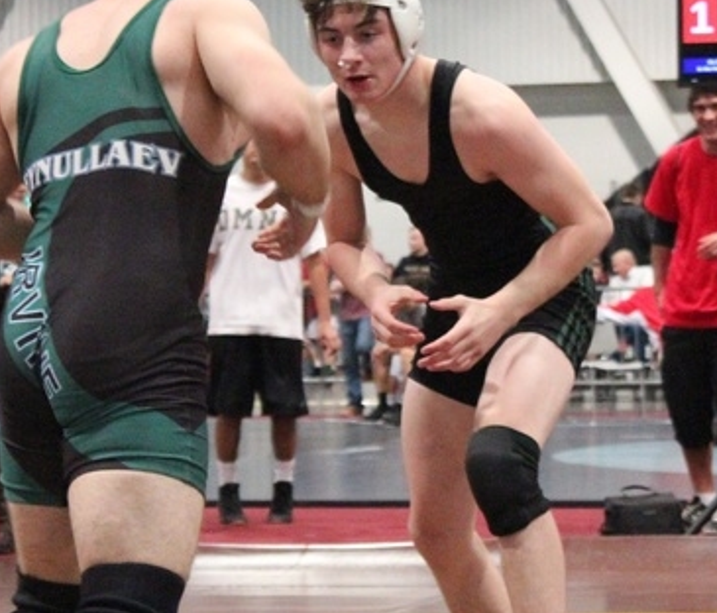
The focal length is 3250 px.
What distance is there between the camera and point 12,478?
4790 mm

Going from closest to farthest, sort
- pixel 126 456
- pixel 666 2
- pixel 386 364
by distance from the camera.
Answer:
1. pixel 126 456
2. pixel 386 364
3. pixel 666 2

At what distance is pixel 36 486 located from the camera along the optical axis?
4733 millimetres

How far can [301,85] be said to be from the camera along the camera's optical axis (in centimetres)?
458

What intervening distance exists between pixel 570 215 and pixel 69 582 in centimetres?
157

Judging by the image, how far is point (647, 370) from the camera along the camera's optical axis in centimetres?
2494

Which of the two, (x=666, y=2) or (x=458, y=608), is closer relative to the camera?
(x=458, y=608)

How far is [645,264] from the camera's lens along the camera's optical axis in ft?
91.3

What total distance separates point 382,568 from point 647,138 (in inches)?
940

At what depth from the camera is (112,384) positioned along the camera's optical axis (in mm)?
4485

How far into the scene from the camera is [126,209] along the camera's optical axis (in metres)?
4.57

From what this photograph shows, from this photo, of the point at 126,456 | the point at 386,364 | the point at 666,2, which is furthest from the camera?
the point at 666,2

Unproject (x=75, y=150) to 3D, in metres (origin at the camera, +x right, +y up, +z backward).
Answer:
(-0.40, 0.22, -4.61)

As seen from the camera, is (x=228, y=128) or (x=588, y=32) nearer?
(x=228, y=128)

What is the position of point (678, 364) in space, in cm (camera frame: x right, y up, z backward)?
(122, -22, -1239)

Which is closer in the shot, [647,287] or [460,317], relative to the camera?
[460,317]

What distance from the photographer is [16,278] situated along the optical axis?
4.73 meters

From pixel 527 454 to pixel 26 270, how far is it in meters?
1.46

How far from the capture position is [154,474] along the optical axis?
446cm

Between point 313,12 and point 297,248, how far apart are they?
0.78 m

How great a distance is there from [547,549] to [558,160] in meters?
0.72

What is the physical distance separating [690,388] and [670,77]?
22.3m

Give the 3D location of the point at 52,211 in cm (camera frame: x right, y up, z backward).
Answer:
(-44, 14, -466)
